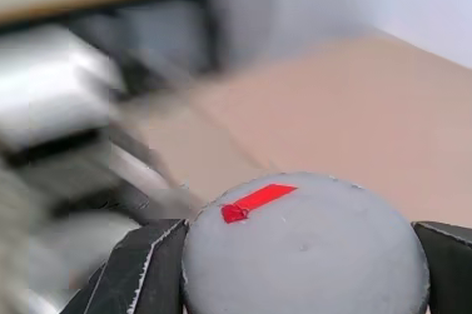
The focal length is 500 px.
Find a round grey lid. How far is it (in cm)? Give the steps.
Pixel: (306, 277)
Edge pixels: (183, 282), (428, 282)
Size in pixels = 428 - 183 = 245 px
Physical size ≈ 4.6 cm
Distance = focal length * physical size / size in pixels = 500 * 4.6 / 245 = 9.4 cm
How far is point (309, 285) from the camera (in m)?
0.09
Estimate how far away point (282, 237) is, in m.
0.10
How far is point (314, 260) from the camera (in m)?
0.09
